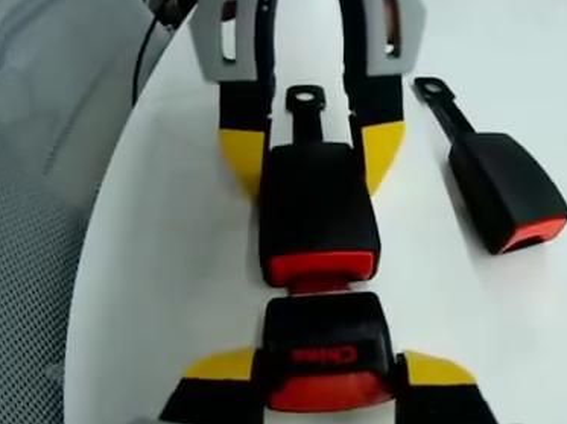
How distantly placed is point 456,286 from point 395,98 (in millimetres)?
93

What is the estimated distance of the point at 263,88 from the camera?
0.418 ft

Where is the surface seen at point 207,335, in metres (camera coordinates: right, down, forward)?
(-0.035, 0.055, 0.136)

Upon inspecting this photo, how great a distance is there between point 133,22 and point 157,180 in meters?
0.209

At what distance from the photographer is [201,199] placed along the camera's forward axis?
0.178 metres

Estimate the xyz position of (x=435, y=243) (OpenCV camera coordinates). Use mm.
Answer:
(77, 16, 150)

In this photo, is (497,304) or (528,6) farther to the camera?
(528,6)

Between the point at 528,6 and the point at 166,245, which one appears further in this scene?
the point at 528,6

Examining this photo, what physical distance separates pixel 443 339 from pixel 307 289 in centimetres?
6.6

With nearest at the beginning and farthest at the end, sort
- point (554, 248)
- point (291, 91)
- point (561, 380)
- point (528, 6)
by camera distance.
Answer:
point (561, 380), point (554, 248), point (291, 91), point (528, 6)

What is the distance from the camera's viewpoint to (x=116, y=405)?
118mm

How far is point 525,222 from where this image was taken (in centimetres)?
11.9

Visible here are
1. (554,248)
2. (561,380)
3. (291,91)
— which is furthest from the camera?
(291,91)

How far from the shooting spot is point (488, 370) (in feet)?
0.366

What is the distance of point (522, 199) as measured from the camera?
125mm

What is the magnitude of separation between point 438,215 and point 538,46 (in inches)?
13.99

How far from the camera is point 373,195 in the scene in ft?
0.556

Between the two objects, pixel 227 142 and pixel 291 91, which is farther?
pixel 291 91

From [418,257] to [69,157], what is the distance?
0.250 meters

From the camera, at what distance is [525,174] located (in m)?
0.134

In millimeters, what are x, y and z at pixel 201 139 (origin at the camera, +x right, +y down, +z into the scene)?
(-55, -48, 207)

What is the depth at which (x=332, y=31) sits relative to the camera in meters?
0.284

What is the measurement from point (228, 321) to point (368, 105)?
0.371 ft
